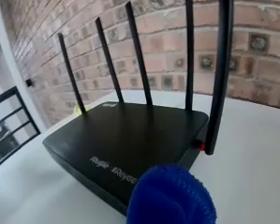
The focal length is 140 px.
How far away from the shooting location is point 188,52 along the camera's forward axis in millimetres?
219

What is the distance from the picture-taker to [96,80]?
766 mm

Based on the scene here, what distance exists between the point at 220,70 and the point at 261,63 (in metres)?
0.294

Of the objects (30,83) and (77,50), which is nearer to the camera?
(77,50)

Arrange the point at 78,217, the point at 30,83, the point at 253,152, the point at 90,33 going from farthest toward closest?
the point at 30,83
the point at 90,33
the point at 253,152
the point at 78,217

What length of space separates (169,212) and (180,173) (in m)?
0.030

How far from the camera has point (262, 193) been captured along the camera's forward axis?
0.118m

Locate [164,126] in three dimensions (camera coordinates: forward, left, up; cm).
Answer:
(20.5, -3.5, -2.1)

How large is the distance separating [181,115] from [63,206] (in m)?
0.232

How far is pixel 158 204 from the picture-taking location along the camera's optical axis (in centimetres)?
7.6

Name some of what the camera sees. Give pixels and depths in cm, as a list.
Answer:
- router [126,144]: 18.2 cm
- cloth [168,200]: 7.9 cm

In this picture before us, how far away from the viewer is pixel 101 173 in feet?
0.471

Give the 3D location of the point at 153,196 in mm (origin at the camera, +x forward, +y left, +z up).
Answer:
(80, -8, -54)

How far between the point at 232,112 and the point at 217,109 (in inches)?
8.30

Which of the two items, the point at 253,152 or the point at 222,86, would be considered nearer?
the point at 222,86

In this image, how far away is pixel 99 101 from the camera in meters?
0.578

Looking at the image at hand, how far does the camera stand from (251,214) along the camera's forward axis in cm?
10.0

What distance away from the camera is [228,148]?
205 millimetres
